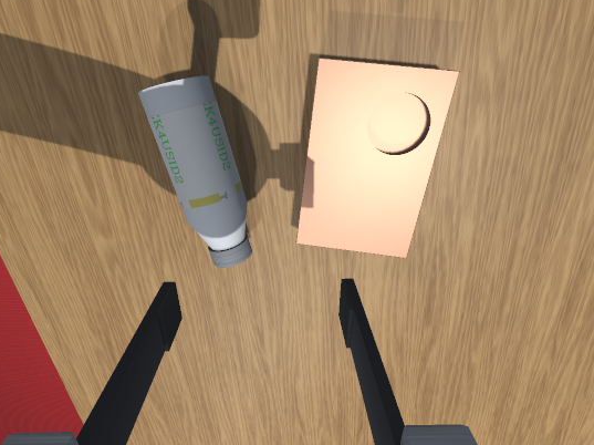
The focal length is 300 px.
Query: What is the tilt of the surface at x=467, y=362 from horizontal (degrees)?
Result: 0
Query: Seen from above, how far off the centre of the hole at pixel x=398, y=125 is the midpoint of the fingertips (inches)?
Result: 3.5
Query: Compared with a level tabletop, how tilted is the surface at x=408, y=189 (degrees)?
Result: 0
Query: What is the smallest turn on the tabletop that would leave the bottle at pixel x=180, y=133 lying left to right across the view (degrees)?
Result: 77
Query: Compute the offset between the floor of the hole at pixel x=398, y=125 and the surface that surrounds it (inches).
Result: 0.2
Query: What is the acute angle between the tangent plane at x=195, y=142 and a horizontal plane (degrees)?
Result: 26
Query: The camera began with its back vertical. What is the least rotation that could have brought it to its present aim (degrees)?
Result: 65
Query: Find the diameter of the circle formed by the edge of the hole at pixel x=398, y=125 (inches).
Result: 1.4
